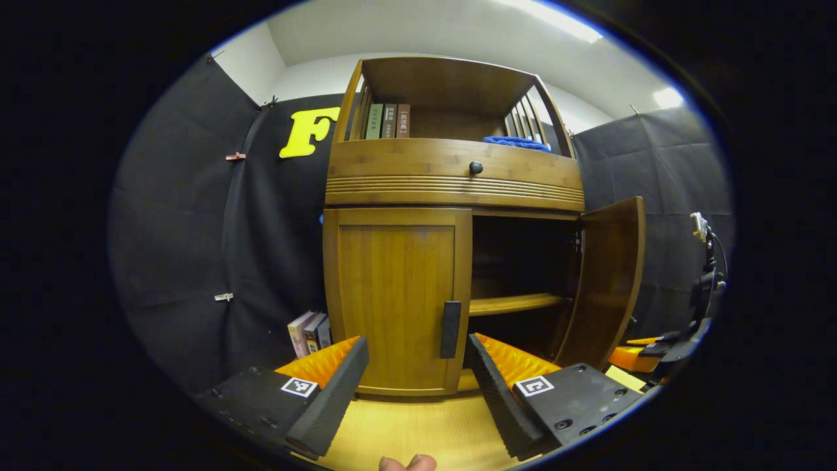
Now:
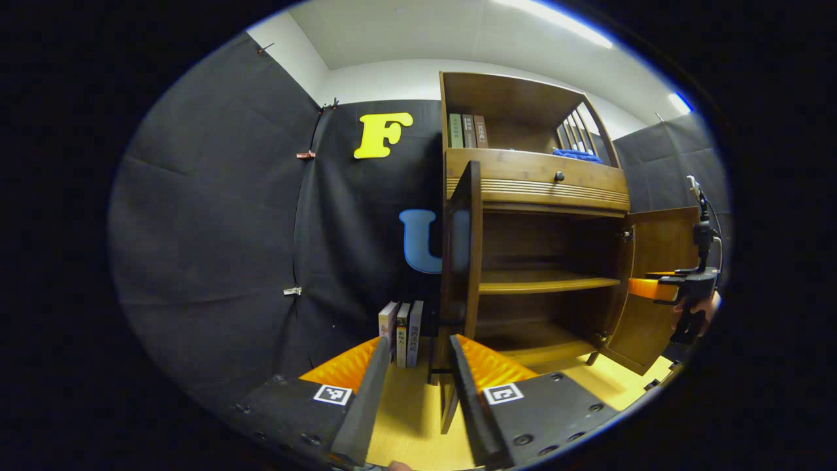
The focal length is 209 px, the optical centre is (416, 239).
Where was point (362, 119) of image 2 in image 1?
[294, 116]
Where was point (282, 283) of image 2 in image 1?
[212, 289]
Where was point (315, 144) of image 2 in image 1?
[246, 145]
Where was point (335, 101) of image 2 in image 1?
[273, 98]
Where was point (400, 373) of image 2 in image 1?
hidden
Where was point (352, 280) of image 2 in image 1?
[277, 286]
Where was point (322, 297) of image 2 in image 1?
[253, 303]
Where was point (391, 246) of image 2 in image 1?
[311, 250]
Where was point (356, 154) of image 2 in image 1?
[281, 153]
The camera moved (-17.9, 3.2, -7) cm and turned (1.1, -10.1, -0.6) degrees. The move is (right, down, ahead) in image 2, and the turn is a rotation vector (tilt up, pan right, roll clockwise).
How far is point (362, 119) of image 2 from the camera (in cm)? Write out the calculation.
Match in image 1: (294, 116)
Lens distortion: too large to triangulate
Depth by eye ≈ 93.5 cm
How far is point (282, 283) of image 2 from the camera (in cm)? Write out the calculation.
Match in image 1: (212, 289)
Lens distortion: too large to triangulate
Depth by eye ≈ 74.7 cm
